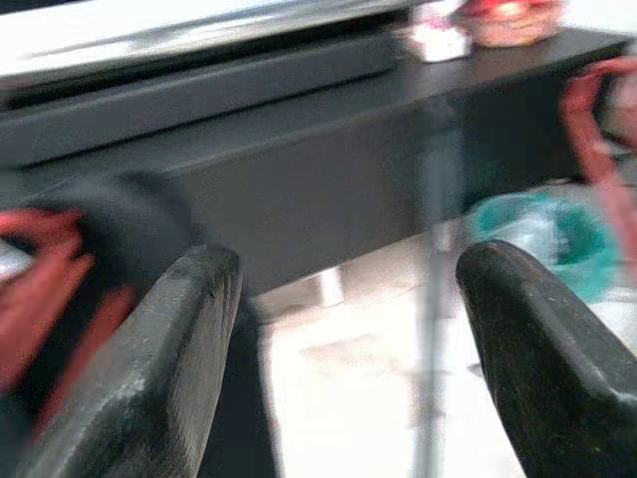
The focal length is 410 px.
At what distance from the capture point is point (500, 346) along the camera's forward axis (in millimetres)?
79

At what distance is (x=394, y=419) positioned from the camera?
0.89 metres

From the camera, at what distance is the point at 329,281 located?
3.529 feet

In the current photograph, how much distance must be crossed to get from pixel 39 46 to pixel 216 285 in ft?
0.45

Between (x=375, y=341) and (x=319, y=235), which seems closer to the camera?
(x=319, y=235)

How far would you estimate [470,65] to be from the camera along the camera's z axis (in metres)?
0.93

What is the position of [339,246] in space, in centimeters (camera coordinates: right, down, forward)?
(3.3, 1.6, 91.1)

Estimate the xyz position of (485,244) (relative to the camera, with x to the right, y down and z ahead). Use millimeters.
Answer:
(38, 1, 96)

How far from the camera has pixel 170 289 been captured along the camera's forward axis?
0.07 meters

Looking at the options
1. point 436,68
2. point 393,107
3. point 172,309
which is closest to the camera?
point 172,309

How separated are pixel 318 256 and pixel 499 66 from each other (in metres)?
0.60

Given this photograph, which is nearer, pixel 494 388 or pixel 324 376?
pixel 494 388

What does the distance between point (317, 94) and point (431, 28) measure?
36.3 cm

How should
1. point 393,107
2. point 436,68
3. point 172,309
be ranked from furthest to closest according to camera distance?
point 436,68
point 393,107
point 172,309

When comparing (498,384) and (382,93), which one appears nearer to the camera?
(498,384)

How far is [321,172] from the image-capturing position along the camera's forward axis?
2.639 feet

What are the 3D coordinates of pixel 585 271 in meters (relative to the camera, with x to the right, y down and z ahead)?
(0.532, 0.065, 0.827)

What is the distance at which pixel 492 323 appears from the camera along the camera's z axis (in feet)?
0.27

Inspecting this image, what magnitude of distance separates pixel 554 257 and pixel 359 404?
0.58 metres

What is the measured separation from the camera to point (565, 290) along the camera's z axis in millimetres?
72

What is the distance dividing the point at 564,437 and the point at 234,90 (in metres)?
0.85

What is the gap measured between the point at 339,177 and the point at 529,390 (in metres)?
0.77

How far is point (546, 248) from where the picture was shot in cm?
92.6
